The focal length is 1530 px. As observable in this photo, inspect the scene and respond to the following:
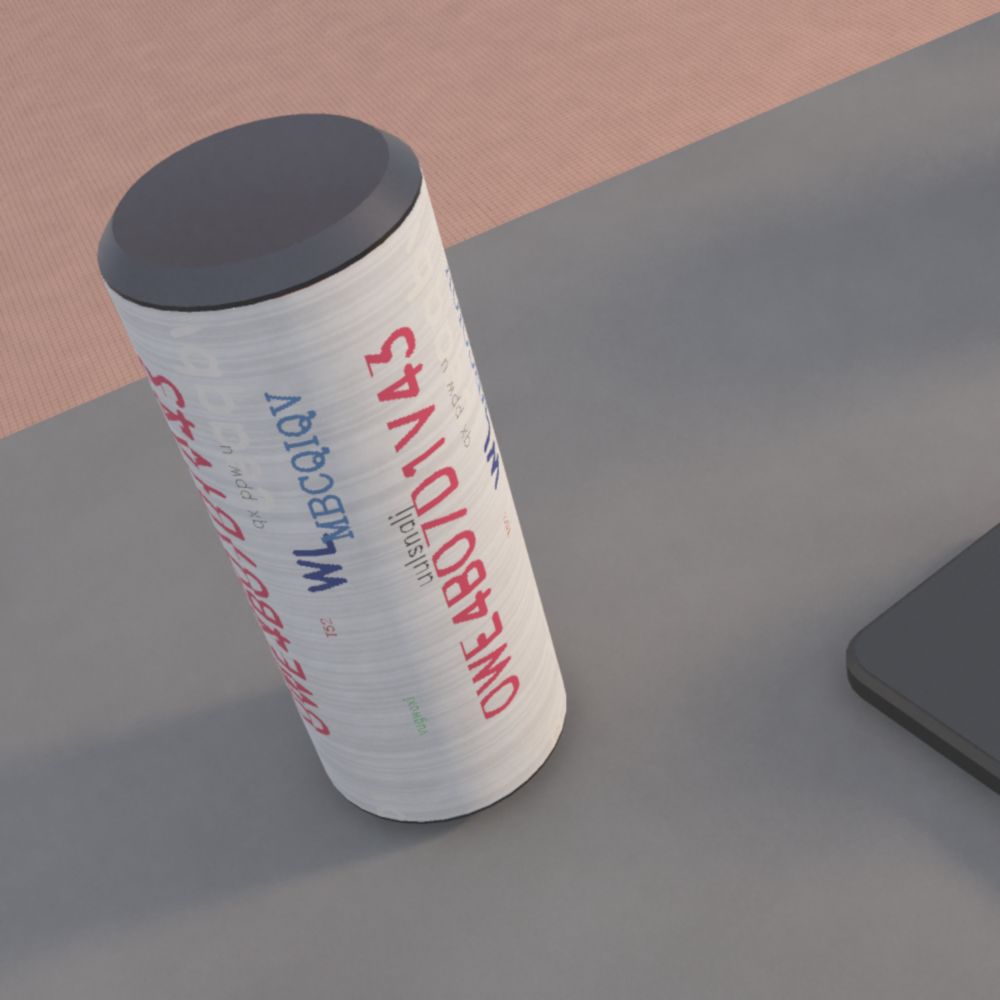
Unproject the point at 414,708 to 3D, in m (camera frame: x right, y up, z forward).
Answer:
(-0.016, -0.038, 0.281)

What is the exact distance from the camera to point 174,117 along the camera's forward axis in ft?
9.205

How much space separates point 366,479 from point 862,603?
0.131 m

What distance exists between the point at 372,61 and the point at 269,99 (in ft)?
0.664

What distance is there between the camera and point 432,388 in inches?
9.69

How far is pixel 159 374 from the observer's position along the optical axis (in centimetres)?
24.0

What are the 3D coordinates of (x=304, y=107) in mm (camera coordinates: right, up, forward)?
(-348, 699, 2721)

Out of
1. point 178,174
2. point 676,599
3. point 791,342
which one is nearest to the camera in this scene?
point 178,174

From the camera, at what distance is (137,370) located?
219.0cm

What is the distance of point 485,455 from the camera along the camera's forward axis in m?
0.266

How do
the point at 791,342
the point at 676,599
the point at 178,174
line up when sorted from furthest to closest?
the point at 791,342 > the point at 676,599 > the point at 178,174

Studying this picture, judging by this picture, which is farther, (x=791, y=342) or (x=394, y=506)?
(x=791, y=342)

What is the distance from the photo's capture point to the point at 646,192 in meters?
0.472

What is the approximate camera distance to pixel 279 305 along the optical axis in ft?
0.731

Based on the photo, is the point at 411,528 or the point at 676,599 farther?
the point at 676,599

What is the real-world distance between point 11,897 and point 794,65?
2.347m

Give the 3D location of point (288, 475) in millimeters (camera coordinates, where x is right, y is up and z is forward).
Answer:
(-34, 4, 244)

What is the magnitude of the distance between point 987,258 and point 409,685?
222mm

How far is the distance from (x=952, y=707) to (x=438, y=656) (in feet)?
0.328

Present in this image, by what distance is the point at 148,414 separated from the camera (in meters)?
0.439

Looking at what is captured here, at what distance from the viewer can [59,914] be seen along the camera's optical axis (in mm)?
311

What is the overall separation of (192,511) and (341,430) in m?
0.172

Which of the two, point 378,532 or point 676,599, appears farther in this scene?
point 676,599
